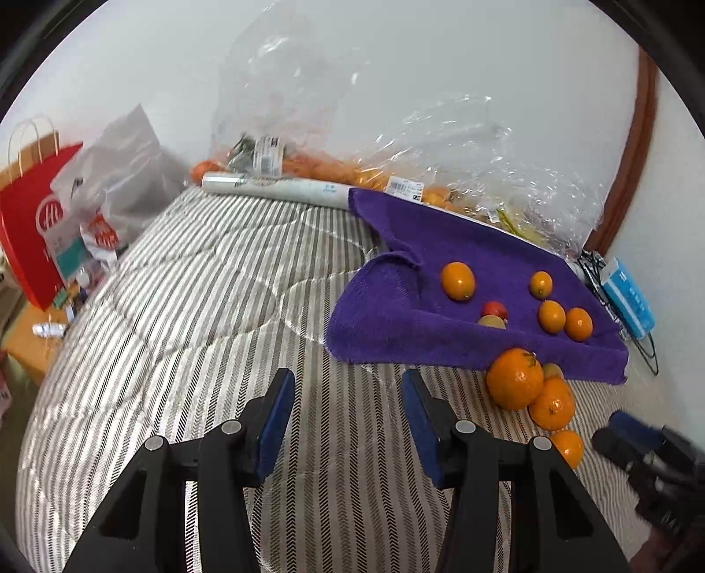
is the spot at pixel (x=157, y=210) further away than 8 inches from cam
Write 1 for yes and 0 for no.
1
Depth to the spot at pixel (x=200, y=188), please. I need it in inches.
Approx. 12.3 inches
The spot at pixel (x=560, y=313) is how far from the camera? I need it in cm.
Approx. 22.2 centimeters
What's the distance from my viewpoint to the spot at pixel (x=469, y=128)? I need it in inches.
Approx. 13.6 inches
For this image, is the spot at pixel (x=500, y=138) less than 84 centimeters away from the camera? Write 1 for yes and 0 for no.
1
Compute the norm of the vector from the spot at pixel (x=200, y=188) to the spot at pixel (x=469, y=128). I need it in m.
Approx. 0.431 meters
